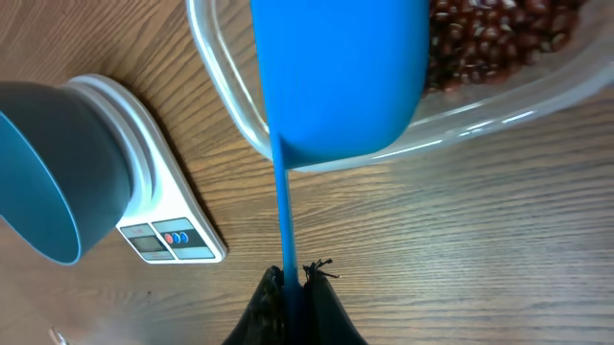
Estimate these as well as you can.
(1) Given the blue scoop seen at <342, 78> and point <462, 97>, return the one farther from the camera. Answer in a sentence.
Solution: Point <462, 97> sits farther back.
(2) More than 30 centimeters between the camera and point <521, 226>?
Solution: No
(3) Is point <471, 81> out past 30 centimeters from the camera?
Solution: No
